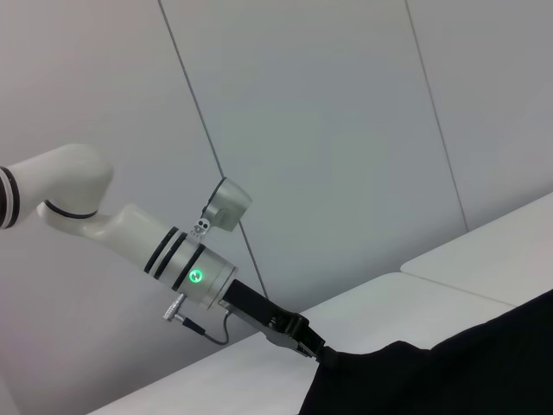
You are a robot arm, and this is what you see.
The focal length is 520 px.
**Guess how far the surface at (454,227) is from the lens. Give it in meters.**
That's 0.936 m.

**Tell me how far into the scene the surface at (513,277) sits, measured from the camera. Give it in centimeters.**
The depth is 67.8 cm.

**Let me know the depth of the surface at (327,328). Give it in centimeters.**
Approximately 71.5 cm.

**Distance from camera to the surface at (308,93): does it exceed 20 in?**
yep

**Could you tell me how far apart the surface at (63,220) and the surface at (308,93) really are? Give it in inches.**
Approximately 17.7 in.

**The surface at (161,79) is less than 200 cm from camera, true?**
yep

